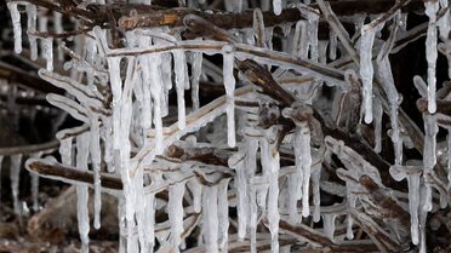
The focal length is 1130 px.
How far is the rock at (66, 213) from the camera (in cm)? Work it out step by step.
Endpoints: (29, 221), (118, 219)
True size ≈ 32.5 cm
Size in pixels = √((118 − 29)² + (221 − 219)²) = 89 px
Distance = focal length × true size / size in pixels = 1130 × 32.5 / 89 = 412.6 cm
